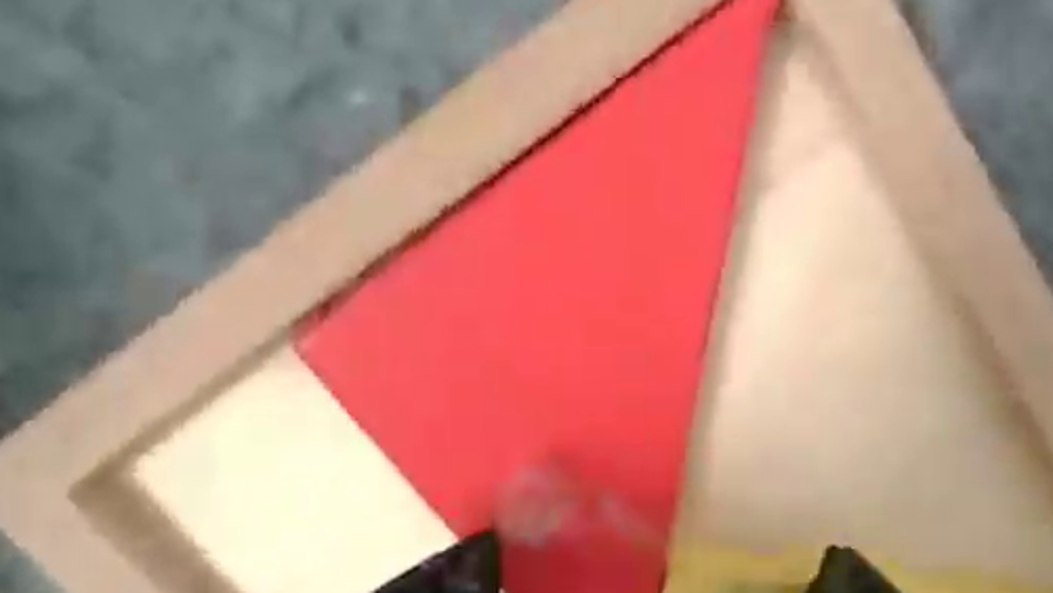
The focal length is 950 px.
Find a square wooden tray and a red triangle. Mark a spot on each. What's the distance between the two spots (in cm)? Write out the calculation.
Square wooden tray: at (55, 488), depth ≈ 12.1 cm
Red triangle: at (532, 339), depth ≈ 12.1 cm
Difference across the image ≈ 6.3 cm
Depth difference = 12.1 - 12.1 = 0.0 cm
Distance = sqrt(difference across the image^2 + depth difference^2) = sqrt(6.3^2 + 0.0^2) = 6.3 cm
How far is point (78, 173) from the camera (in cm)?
11.6
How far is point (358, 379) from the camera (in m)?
0.12
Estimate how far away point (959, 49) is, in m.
0.12
